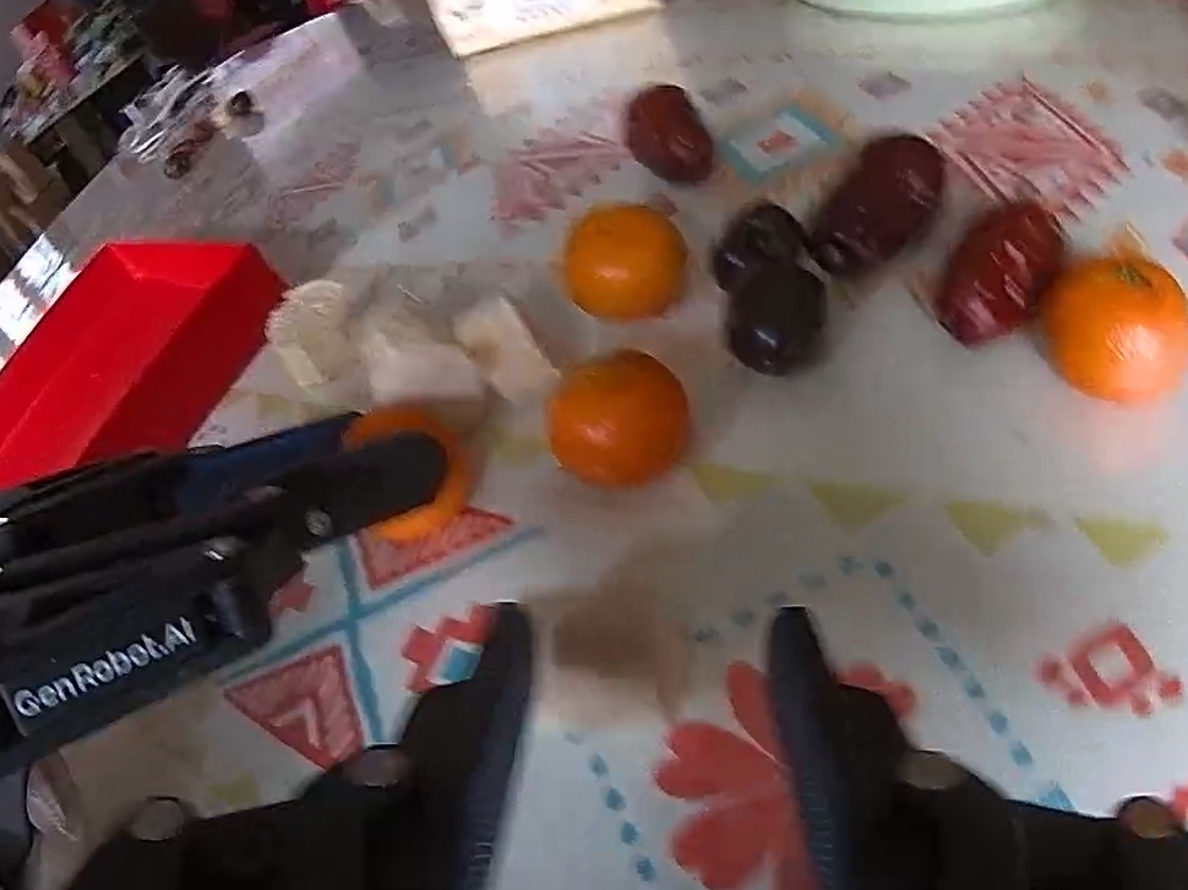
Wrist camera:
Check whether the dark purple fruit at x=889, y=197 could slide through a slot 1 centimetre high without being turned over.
no
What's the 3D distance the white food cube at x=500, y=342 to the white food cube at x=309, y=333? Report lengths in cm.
roughly 9.4 centimetres
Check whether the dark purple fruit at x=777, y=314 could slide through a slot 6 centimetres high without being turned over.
yes
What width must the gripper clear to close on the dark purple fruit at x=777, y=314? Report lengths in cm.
Roughly 2.4 centimetres.
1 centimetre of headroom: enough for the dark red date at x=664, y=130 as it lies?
no
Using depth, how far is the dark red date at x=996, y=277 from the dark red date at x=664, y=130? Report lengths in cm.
Looks like 13.4 centimetres.
